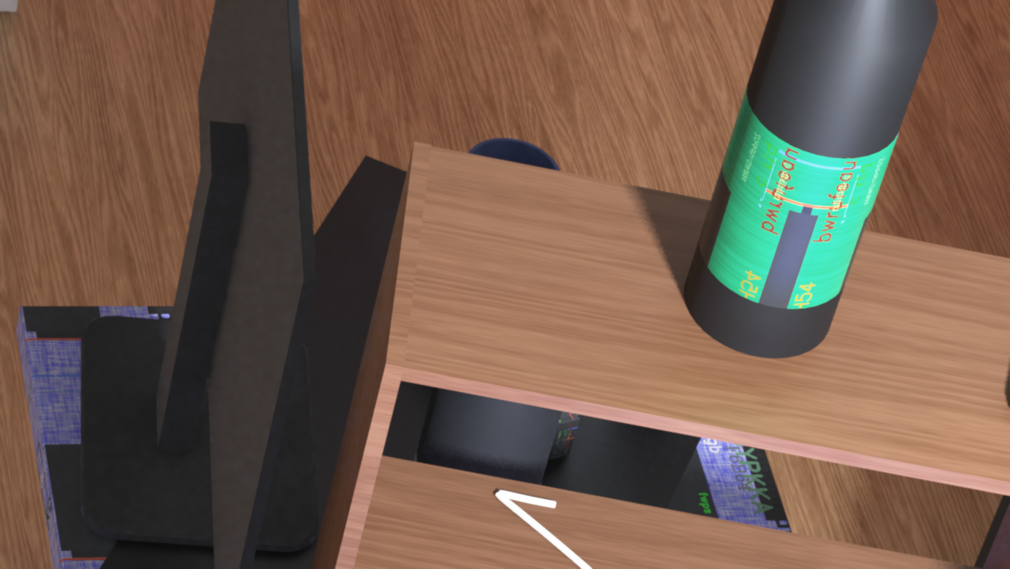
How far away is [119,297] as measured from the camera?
418.1 centimetres

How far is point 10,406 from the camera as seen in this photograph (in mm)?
4034

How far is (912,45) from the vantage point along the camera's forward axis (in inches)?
82.91

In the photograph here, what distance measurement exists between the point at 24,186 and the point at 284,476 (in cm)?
150.2

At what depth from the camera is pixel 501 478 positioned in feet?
8.239

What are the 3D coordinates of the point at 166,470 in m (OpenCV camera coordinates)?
(-0.243, 0.133, 2.823)

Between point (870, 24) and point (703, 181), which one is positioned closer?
point (870, 24)

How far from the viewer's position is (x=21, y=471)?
13.030 ft

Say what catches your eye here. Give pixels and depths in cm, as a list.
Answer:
- monitor [227,331]: 271.0 cm

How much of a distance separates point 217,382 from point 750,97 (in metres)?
0.688

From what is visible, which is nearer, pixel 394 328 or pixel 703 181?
pixel 394 328

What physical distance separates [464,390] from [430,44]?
241.8cm

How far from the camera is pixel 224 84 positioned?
2.856 m

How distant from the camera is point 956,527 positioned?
4.179 meters

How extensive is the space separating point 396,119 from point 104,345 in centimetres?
160.5

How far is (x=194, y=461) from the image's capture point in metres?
2.835

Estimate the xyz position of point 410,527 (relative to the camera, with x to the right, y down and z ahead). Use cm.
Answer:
(-5.9, 15.2, 246.4)

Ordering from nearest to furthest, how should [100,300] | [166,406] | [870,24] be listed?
[870,24], [166,406], [100,300]
